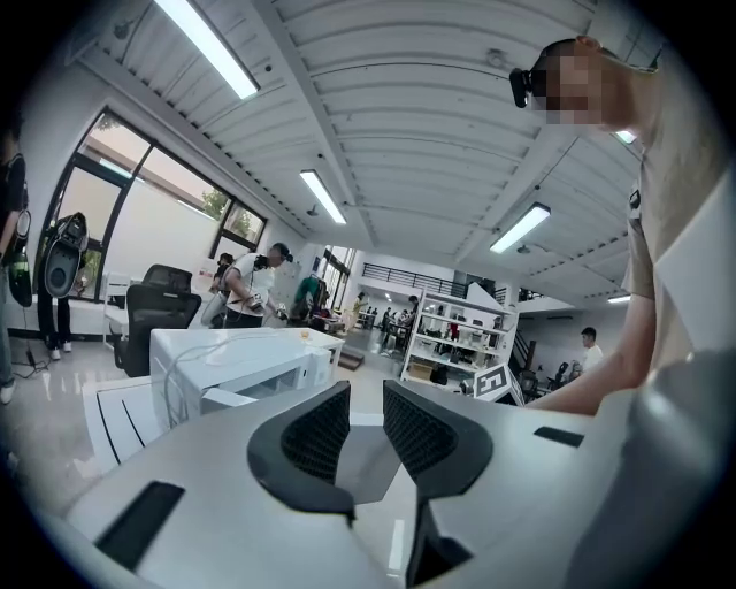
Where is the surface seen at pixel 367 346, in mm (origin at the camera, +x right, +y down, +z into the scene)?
(-3, 1366, 4566)

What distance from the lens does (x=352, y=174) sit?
2.058m

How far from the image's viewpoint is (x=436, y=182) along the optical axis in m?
1.844

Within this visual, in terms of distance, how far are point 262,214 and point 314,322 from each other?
9.708 ft

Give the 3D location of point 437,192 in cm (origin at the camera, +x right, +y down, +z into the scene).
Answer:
(92.5, -136.9, 201.7)

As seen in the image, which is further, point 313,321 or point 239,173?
point 313,321

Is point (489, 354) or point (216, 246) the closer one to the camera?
point (216, 246)

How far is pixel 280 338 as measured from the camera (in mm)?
608

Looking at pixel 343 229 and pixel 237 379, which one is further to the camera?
pixel 343 229

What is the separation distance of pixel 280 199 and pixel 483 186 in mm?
3568

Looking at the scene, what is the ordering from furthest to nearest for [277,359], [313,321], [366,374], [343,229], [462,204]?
[313,321] > [343,229] > [366,374] > [462,204] > [277,359]

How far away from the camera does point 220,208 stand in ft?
7.813

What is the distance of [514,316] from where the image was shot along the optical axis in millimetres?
2874

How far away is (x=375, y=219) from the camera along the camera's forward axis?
123.05 inches

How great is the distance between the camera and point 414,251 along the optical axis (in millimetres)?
3906

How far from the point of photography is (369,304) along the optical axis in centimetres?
520.9

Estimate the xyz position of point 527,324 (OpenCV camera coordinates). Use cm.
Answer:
(593.1, 107.7, 509.7)

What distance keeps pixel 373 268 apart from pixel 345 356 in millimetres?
2587

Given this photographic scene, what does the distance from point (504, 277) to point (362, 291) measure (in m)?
3.671

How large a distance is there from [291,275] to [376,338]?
2.913 metres

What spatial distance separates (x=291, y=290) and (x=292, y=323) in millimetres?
1053

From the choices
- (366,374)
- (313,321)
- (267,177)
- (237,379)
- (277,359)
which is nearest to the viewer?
(237,379)

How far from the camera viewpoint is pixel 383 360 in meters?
4.085
